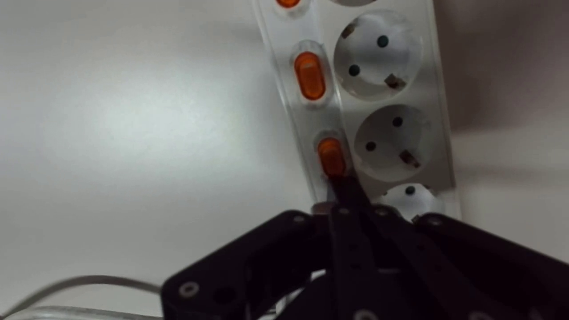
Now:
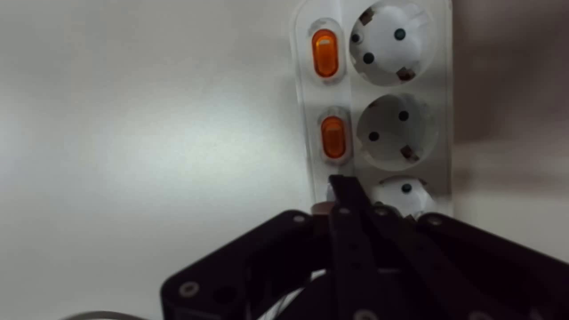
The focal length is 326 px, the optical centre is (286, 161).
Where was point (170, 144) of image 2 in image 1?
[173, 75]
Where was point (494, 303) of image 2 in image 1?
on the gripper
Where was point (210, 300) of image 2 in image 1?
on the gripper
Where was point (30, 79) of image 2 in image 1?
out of view
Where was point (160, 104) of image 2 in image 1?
[161, 25]
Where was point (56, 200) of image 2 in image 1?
[33, 147]
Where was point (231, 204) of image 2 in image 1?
[244, 147]
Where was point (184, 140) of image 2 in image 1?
[190, 70]
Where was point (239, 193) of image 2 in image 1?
[254, 134]
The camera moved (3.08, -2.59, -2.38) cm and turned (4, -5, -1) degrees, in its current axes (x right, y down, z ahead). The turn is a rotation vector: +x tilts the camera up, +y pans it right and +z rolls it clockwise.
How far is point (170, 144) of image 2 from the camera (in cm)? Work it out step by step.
In image 1: (173, 75)
Lens distortion: small
With the camera's turn undone = (173, 75) rotated by (-4, 5, 1) degrees = (207, 99)
Parallax in y = 99 - 144 = -45 px
Pixels from centre = 99 - 161 = -62 px
Depth = (focal length * move down - pixels from centre * move ahead) / parallax = (326 * (-2.59) - (-62) * (-2.38)) / (-45) = (-844.34 - 147.56) / (-45) = -991.9 / (-45) = 22.0 cm
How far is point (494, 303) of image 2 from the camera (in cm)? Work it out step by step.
In image 1: it moves with the camera, so can't triangulate
Depth: about 7.4 cm
